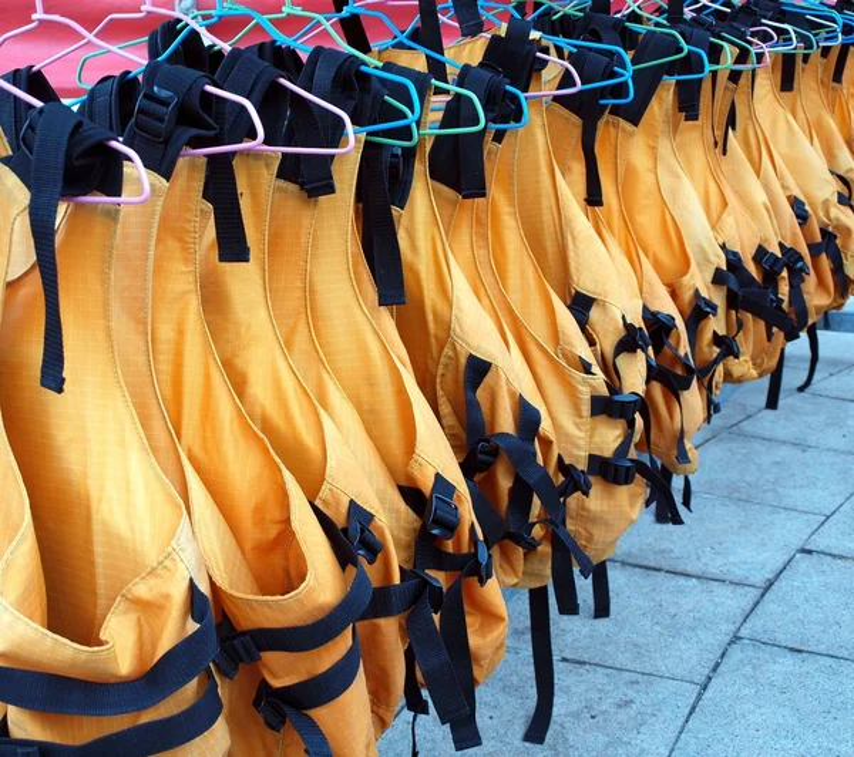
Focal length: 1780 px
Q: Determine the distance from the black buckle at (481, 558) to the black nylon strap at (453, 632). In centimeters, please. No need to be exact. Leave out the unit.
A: 8
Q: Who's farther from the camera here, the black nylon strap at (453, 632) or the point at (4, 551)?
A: black nylon strap at (453, 632)
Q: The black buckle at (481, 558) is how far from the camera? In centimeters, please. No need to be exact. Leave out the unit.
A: 160
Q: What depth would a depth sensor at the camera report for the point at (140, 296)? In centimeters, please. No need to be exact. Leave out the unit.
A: 139
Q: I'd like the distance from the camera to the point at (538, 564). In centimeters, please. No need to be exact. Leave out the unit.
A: 187
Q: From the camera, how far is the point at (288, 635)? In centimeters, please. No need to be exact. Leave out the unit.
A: 139
